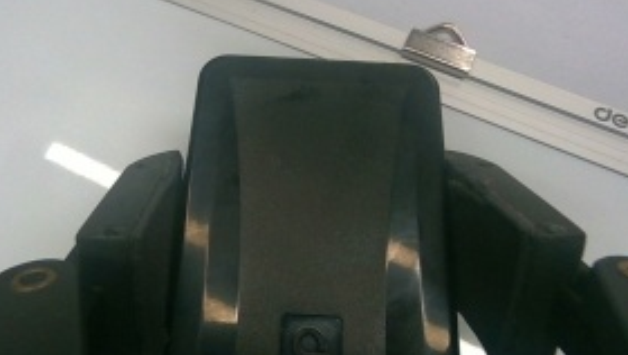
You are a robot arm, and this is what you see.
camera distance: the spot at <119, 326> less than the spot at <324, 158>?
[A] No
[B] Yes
[B] Yes
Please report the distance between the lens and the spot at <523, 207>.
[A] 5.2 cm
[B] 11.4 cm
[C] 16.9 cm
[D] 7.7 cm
[D] 7.7 cm
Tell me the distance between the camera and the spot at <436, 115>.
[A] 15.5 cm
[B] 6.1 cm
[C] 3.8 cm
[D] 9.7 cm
[D] 9.7 cm
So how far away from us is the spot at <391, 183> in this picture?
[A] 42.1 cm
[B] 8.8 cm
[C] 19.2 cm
[B] 8.8 cm
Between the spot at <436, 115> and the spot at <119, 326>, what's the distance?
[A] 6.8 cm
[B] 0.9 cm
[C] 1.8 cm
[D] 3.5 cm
[A] 6.8 cm
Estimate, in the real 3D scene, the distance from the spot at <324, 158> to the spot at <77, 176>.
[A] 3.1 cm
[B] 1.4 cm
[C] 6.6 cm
[C] 6.6 cm
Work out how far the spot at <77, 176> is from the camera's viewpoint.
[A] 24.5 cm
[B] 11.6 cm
[B] 11.6 cm
